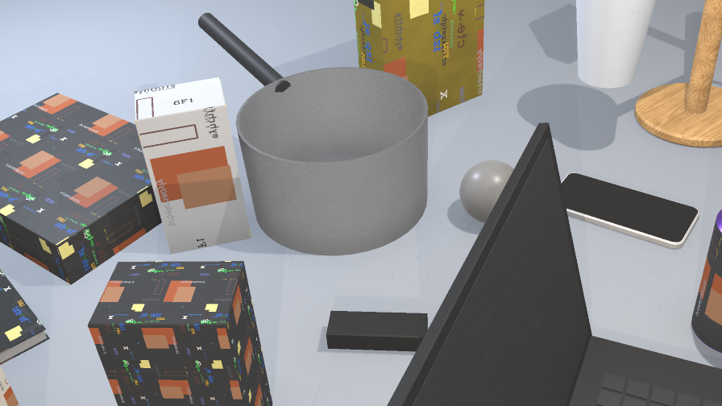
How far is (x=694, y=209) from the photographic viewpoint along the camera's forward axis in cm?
83.2

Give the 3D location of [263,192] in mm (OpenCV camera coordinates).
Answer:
(-99, -11, 815)

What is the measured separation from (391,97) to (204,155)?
0.771ft

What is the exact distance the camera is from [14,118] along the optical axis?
3.289 feet

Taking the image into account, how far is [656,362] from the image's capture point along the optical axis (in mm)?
666

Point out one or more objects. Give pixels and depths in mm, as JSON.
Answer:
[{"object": "box", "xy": [192, 163], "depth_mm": 789}, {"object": "block", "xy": [376, 330], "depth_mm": 707}, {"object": "pot", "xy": [325, 133], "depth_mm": 959}]

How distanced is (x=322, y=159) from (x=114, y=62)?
45.9 centimetres

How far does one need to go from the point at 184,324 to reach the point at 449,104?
0.603m

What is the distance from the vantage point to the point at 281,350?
2.370ft

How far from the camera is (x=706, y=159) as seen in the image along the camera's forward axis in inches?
36.16

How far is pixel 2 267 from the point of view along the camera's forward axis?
847 millimetres

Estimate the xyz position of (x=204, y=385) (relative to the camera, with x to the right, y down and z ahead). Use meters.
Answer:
(-0.111, 0.129, 0.566)

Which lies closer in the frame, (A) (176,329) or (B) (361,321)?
(A) (176,329)

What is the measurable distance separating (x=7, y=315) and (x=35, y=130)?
0.292 metres

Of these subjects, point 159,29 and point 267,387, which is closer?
point 267,387

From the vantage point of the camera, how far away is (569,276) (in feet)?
2.093

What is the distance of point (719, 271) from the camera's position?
0.645 metres

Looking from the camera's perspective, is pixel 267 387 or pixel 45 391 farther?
pixel 45 391
